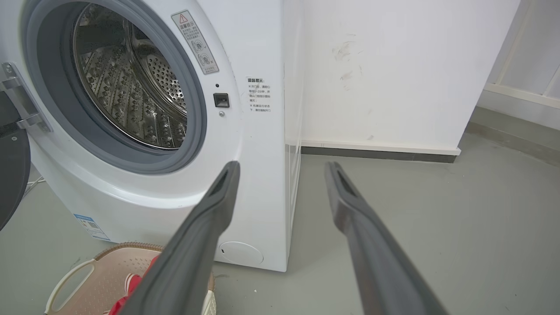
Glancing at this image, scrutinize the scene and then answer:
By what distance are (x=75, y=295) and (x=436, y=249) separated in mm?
914

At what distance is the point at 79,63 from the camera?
0.441m

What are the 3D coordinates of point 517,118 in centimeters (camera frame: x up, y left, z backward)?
(20.2, -132.9, -112.5)

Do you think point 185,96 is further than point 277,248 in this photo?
No

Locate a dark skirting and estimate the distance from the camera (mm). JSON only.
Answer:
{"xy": [380, 153], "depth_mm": 971}

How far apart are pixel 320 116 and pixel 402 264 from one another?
91.0cm

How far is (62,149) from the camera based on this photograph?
46.6cm

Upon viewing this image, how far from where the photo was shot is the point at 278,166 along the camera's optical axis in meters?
0.362

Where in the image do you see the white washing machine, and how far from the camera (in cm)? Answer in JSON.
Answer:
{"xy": [258, 175], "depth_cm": 38.0}

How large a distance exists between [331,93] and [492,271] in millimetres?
748

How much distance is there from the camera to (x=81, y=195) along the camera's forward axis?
519mm

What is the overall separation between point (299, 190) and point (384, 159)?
443mm

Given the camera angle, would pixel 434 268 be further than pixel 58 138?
Yes

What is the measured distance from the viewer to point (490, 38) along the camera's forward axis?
66.5 cm

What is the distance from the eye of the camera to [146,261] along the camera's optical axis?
517 mm

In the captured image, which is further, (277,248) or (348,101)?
(348,101)

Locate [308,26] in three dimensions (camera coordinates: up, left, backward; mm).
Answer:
(443, -104, -739)

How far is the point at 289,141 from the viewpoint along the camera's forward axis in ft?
1.306

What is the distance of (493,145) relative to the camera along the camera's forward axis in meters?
1.035

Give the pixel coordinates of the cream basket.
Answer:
(88, 271)
